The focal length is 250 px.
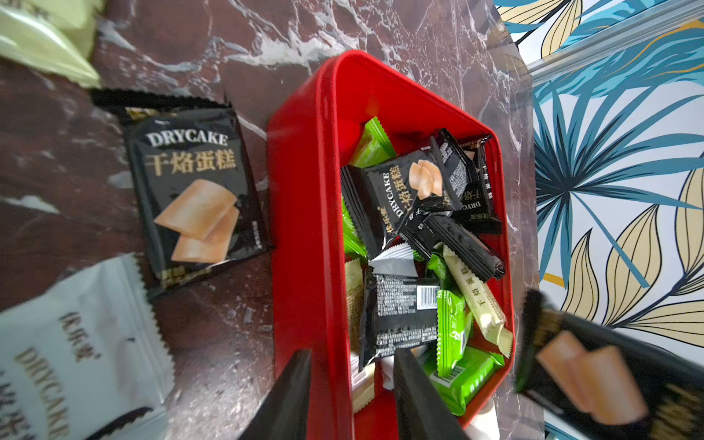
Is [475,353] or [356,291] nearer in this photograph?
[356,291]

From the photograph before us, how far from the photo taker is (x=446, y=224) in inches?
7.06

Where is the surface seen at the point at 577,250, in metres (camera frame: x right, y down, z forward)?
(0.458, 0.061, 0.497)

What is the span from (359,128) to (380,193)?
57 millimetres

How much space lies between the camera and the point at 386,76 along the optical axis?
122 millimetres

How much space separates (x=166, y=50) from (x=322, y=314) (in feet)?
0.417

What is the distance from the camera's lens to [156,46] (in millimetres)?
107

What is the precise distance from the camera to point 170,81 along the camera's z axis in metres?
0.110

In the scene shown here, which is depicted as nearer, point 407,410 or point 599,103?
point 407,410

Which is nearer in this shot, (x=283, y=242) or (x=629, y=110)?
(x=283, y=242)

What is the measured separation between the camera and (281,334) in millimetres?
124

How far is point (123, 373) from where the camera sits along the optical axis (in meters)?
0.087

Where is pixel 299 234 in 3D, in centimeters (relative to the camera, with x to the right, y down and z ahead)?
(-2.2, 0.7, 10.8)

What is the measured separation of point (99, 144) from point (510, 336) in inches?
10.46

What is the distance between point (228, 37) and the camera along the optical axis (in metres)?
0.127

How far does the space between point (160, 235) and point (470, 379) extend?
19.5 cm

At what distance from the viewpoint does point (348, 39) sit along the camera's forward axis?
18.4 centimetres
